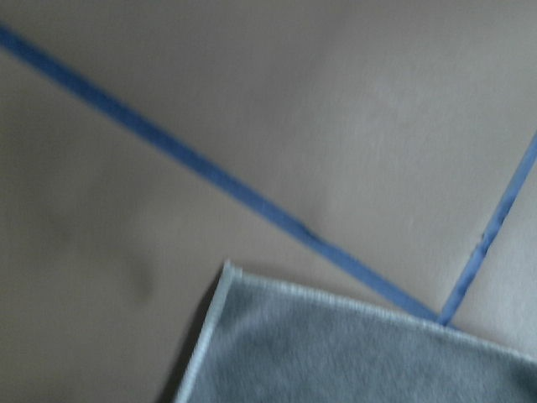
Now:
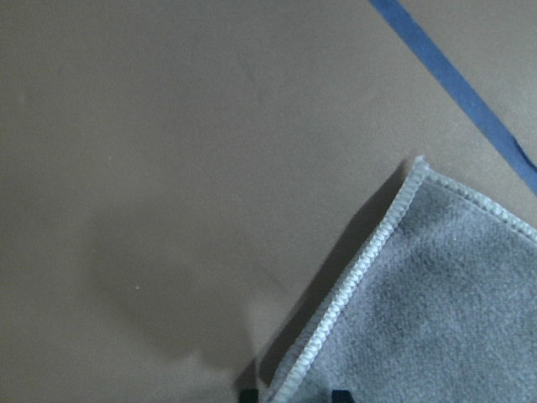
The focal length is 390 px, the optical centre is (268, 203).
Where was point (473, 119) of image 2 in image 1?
[268, 217]
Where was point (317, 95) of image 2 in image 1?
[133, 232]
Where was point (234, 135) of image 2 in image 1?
[68, 285]
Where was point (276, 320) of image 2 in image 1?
out of view
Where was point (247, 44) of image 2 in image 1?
[60, 206]
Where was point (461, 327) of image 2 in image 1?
[289, 381]
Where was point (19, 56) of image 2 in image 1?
out of view
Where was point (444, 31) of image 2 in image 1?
[229, 153]
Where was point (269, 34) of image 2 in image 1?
[78, 192]
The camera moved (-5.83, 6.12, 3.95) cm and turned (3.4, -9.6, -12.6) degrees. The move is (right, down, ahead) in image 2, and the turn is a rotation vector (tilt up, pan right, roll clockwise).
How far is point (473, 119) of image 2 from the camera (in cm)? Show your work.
In image 1: (268, 217)
Lens distortion: small
Without the rotation = (268, 217) rotated by (-3.4, 9.6, 12.6) degrees = (328, 247)
Disparity in x = 328 - 473 = -145 px
Pixels from centre = 328 - 268 = 60 px
Depth = (focal length × move right - pixels from centre × move ahead) / disparity = (390 × (-5.83) - 60 × 3.95) / (-145) = (-2273.7 - 237) / (-145) = -2510.7 / (-145) = 17.3 cm
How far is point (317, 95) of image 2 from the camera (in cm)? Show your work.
In image 1: (133, 232)
Lens distortion: small
Without the rotation = (133, 232) rotated by (-3.4, 9.6, 12.6) degrees = (197, 231)
Disparity in y = 231 - 95 = 136 px
Pixels from centre = 231 - 203 = 28 px
Depth = (focal length × move down - pixels from centre × move ahead) / disparity = (390 × 6.12 - 28 × 3.95) / 136 = (2386.8 - 110.6) / 136 = 2276.2 / 136 = 16.7 cm
